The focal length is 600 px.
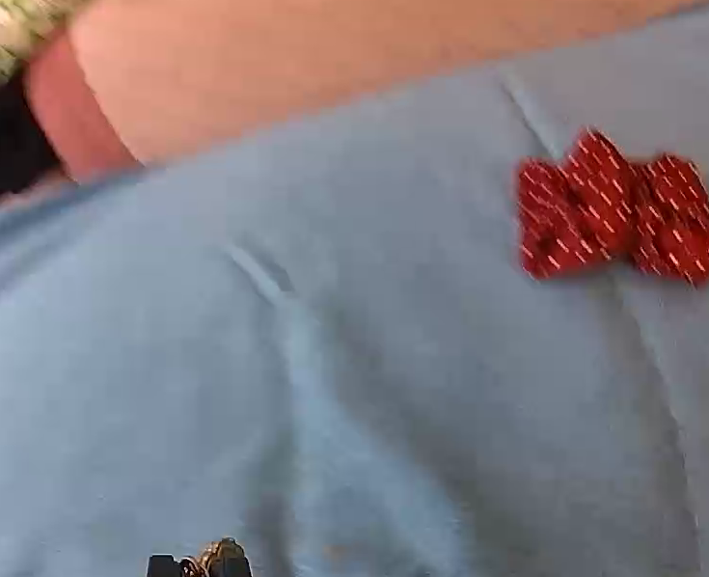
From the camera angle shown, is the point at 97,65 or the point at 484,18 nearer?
the point at 484,18

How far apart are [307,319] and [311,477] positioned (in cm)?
8.4

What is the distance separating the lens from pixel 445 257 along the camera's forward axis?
0.882ft

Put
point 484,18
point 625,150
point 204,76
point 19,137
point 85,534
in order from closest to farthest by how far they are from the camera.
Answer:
point 85,534
point 625,150
point 484,18
point 204,76
point 19,137

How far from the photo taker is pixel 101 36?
1.588ft

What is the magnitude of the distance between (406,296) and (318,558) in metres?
0.121

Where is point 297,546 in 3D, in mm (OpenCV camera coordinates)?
(-16, 83, 178)

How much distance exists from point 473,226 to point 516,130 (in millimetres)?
97

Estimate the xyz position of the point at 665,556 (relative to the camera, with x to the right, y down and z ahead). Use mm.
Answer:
(94, 67, 140)

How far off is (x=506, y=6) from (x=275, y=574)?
1.498 feet

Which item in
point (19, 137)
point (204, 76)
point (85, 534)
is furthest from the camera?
point (19, 137)

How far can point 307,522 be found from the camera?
18.4cm

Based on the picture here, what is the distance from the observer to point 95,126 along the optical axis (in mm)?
520

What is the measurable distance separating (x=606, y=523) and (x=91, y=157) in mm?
546

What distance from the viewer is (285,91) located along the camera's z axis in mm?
491

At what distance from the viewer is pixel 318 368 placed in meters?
0.240

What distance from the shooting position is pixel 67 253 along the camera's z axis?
42.8 centimetres

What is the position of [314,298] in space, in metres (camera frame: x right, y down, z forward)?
(-0.018, 0.005, 0.275)

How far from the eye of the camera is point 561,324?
0.714 feet

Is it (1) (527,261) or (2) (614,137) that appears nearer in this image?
(1) (527,261)

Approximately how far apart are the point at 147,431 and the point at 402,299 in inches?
4.95

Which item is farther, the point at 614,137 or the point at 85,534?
the point at 614,137

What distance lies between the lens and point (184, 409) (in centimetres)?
24.5
